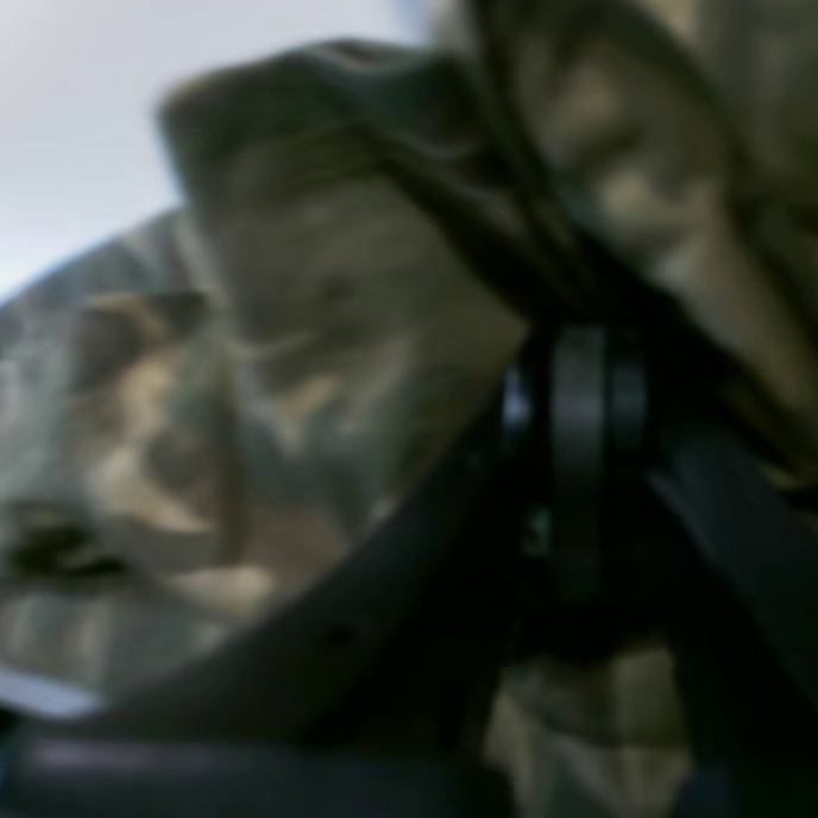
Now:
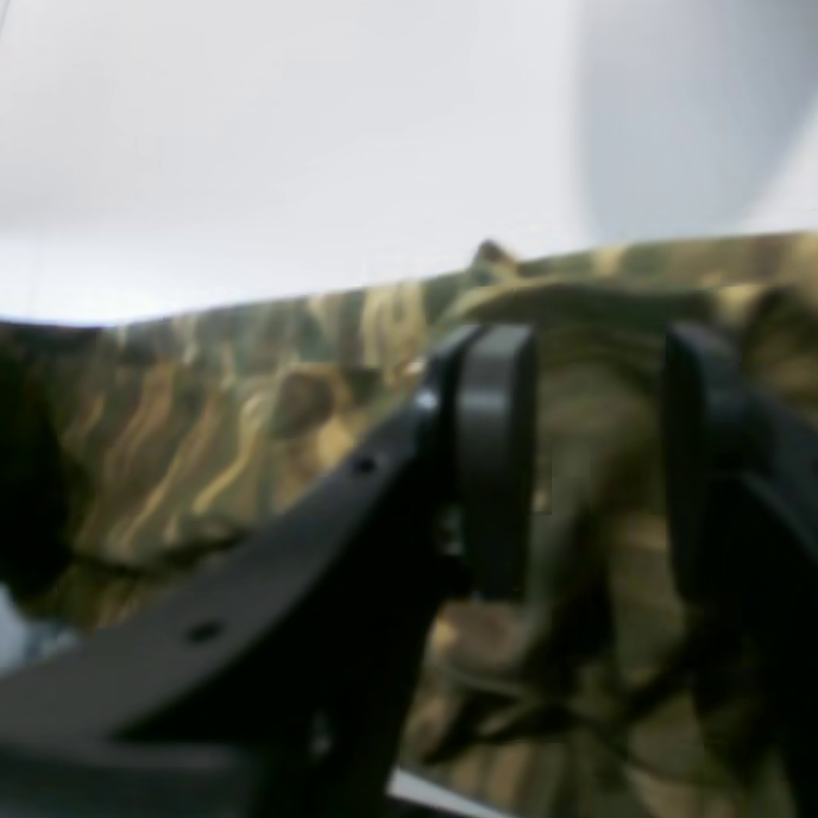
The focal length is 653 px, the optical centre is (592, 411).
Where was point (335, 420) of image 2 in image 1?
[149, 359]
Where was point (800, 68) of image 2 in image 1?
out of view
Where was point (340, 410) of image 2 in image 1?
[154, 347]
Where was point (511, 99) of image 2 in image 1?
out of view
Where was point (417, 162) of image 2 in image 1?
[231, 25]
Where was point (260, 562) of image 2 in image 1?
on the gripper
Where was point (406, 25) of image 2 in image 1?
out of view
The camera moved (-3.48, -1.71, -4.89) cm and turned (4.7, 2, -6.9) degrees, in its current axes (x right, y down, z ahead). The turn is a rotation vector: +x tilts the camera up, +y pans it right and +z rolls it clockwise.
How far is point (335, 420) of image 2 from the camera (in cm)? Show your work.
Match in image 1: (149, 359)
Lens distortion: small
Corrected for the turn = (149, 359) rotated by (-4.7, -2, 6.9) degrees = (125, 357)
Shift in x = 125 - 335 = -210 px
Pixels from centre = 125 - 592 = -467 px
Depth = (focal length × move right - pixels from centre × move ahead) / shift = (653 × (-3.48) - (-467) × (-4.89)) / (-210) = (-2272.44 - 2283.63) / (-210) = -4556.07 / (-210) = 21.7 cm
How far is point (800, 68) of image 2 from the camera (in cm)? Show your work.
Match in image 1: out of view, so can't triangulate
Estimated depth ≈ 18.0 cm
